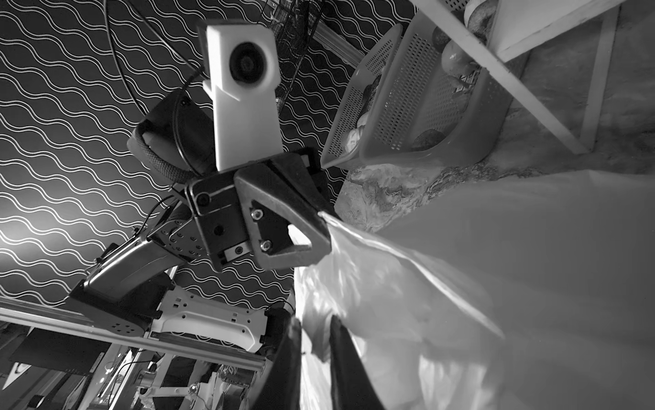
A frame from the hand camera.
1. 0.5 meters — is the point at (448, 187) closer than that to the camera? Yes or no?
Yes.
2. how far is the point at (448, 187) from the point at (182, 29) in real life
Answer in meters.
0.778 meters.
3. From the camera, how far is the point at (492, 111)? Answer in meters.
0.305 meters.
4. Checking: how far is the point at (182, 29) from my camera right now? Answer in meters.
0.643 meters.
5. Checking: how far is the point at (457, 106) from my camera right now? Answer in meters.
0.411 meters.
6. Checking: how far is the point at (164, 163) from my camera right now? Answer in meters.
0.202 meters.
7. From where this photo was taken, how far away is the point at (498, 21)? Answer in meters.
0.195 meters.
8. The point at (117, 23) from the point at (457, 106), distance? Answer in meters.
0.838 meters.
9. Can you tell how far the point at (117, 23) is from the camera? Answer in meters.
0.596 meters.
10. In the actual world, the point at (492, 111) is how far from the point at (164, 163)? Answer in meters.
0.391 meters.
